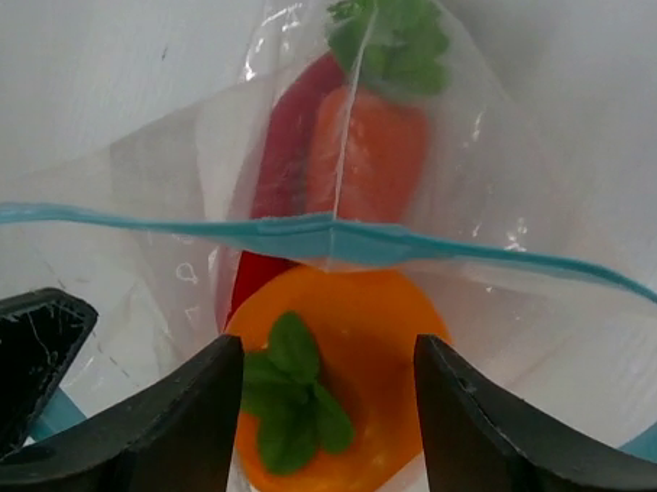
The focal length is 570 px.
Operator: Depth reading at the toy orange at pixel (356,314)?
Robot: 15.1 cm
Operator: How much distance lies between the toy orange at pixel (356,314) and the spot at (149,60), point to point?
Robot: 18.0 cm
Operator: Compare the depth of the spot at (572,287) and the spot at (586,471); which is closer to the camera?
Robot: the spot at (586,471)
